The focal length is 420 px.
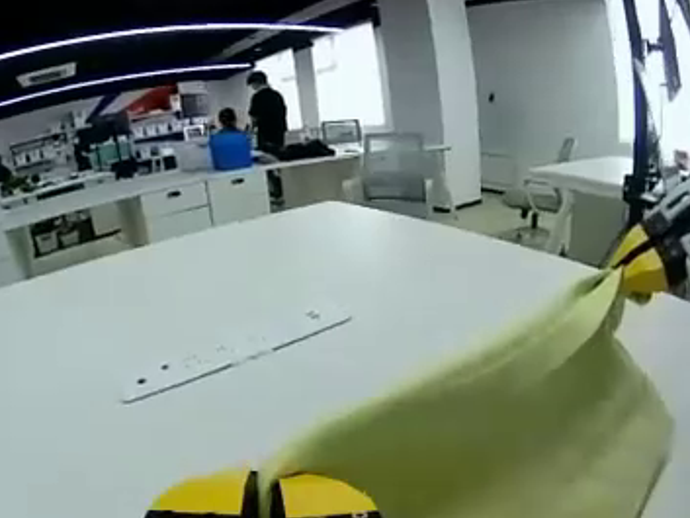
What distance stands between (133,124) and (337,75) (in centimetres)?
300.4

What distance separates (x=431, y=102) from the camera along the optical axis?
4.071 m

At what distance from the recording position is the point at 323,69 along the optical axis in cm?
571.5

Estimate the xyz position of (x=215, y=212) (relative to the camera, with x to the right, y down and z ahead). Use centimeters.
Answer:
(-75.1, -28.6, 234.5)

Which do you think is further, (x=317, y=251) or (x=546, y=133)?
(x=546, y=133)

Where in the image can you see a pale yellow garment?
(532,444)

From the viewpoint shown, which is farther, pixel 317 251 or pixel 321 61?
pixel 321 61

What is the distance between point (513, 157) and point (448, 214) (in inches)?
50.93

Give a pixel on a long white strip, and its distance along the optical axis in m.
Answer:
(235, 352), 0.444 m

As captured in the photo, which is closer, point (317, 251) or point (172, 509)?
point (172, 509)

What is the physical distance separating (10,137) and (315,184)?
16.759ft

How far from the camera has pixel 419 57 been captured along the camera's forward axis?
397.7 centimetres

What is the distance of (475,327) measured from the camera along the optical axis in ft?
1.592

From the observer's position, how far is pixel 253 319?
20.50 inches

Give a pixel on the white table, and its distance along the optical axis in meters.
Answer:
(2,425), 0.292 meters

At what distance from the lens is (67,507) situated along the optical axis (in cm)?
21.8

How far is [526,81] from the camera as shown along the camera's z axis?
4133 millimetres

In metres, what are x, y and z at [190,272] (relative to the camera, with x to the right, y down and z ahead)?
(-0.273, 0.022, 0.700)

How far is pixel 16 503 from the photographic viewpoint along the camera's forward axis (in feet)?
0.677

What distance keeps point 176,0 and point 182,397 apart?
4.855 m
